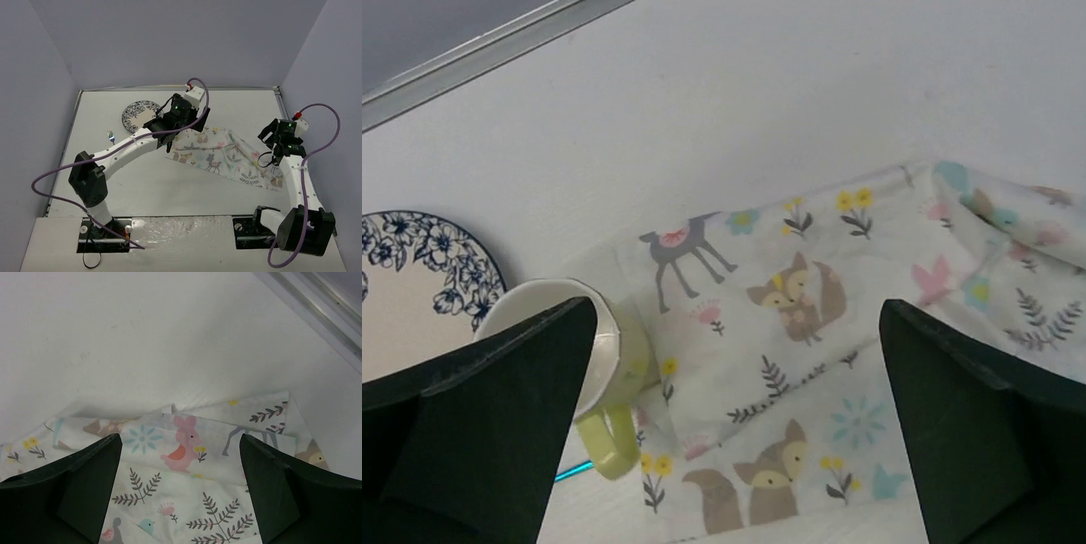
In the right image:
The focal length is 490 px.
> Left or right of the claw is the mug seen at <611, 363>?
Left
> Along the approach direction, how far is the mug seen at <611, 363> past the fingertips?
Approximately 1.5 in
